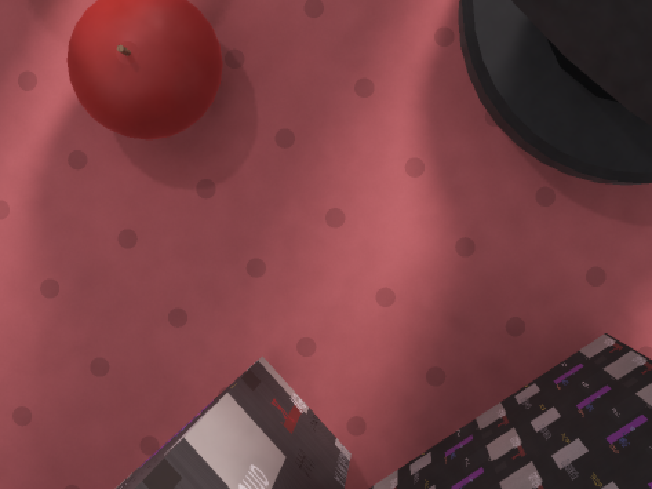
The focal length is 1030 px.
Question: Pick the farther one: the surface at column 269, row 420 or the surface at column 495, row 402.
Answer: surface at column 495, row 402

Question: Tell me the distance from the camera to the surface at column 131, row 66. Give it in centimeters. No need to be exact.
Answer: 39

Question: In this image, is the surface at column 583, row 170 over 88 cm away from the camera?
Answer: Nope.

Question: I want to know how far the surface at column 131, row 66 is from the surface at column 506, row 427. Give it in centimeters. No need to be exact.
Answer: 20

